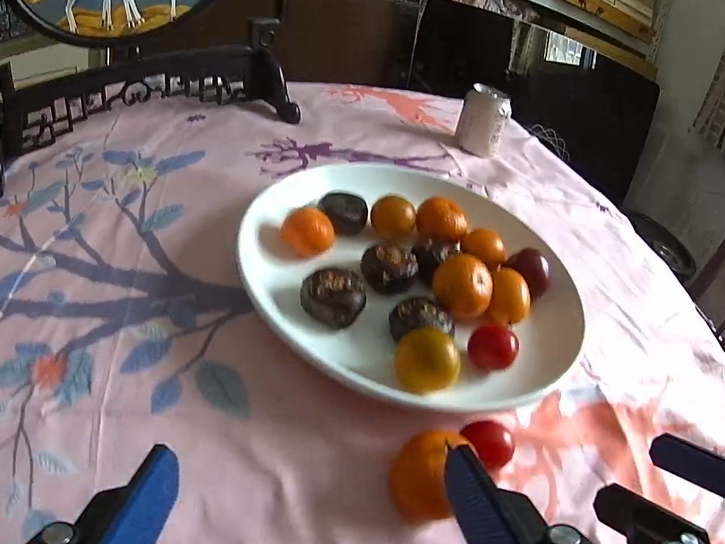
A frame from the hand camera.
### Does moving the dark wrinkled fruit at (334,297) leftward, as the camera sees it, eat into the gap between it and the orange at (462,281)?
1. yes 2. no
2.

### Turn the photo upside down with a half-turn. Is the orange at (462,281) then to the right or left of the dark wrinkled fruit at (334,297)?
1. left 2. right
1.

